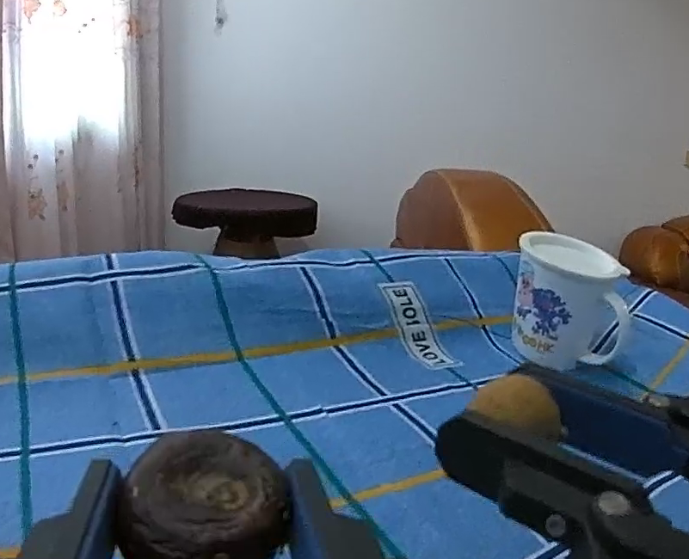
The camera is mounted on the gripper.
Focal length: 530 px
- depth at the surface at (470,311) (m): 0.483
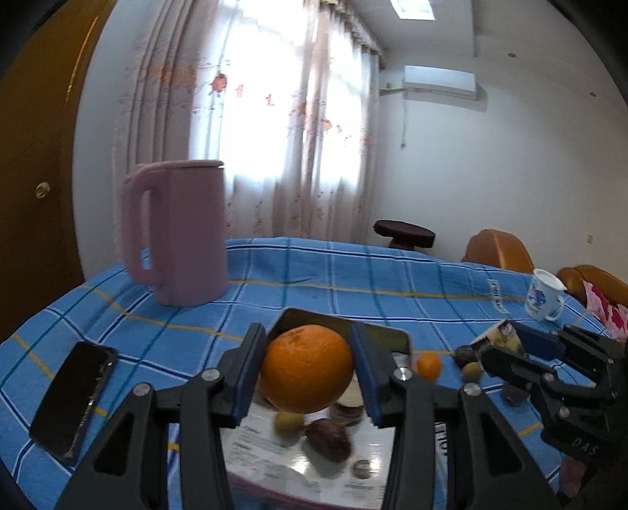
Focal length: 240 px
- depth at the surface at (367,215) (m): 2.511
